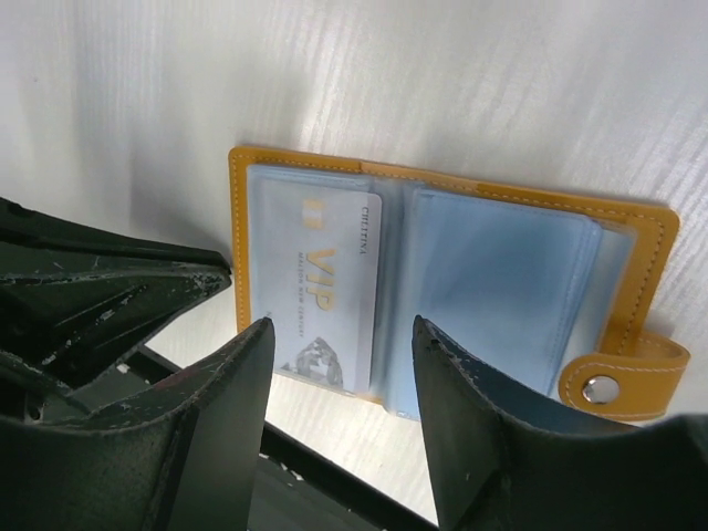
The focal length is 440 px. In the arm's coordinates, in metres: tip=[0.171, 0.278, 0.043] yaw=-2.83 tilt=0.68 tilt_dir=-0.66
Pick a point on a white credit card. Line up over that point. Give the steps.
White credit card: pixel (313, 235)
Where the gripper would land: (373, 299)
Gap right in the picture ≈ -0.027 m
Gap up in the picture ≈ 0.023 m
Picture right, in the arm's axes = (cos(yaw), sin(yaw)) = (cos(-2.83), sin(-2.83)) = (-0.952, -0.307)
Picture up, in the arm's axes = (-sin(yaw), cos(yaw)) = (0.307, -0.952)
Move = gap right · picture right + gap up · picture up = -0.027 · (-0.952, -0.307) + 0.023 · (0.307, -0.952) = (0.033, -0.014) m
Goal = tip + move = (0.171, 0.278) + (0.033, -0.014) = (0.204, 0.264) m
Distance to move = √(0.033² + (-0.014)²) = 0.036 m
Lined up before moving (within 0.02 m)? 0.036 ≥ 0.02, so no
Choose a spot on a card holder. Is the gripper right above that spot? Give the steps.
Card holder: pixel (542, 277)
Where the gripper would land: (373, 299)
Gap right in the picture ≈ 0.060 m
Gap up in the picture ≈ 0.021 m
Picture right, in the arm's axes = (cos(yaw), sin(yaw)) = (cos(-2.83), sin(-2.83)) = (-0.952, -0.307)
Picture up, in the arm's axes = (-sin(yaw), cos(yaw)) = (0.307, -0.952)
Move = gap right · picture right + gap up · picture up = 0.060 · (-0.952, -0.307) + 0.021 · (0.307, -0.952) = (-0.051, -0.038) m
Goal = tip + move = (0.171, 0.278) + (-0.051, -0.038) = (0.120, 0.240) m
Distance to move = √((-0.051)² + (-0.038)²) = 0.064 m
Lined up (within 0.02 m)? 0.064 ≥ 0.02, so no
